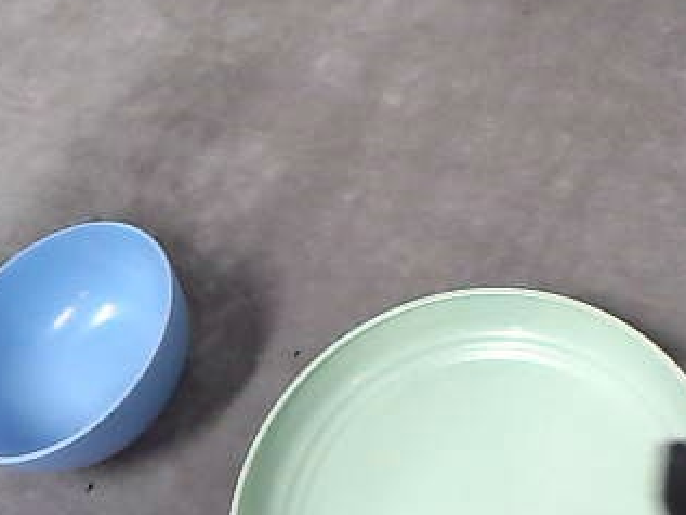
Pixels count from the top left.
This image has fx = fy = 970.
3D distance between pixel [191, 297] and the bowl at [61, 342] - 7.5 cm
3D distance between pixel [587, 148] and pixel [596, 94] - 3.5 cm
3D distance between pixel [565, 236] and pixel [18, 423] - 28.7 cm
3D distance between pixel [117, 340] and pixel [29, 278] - 6.0 cm
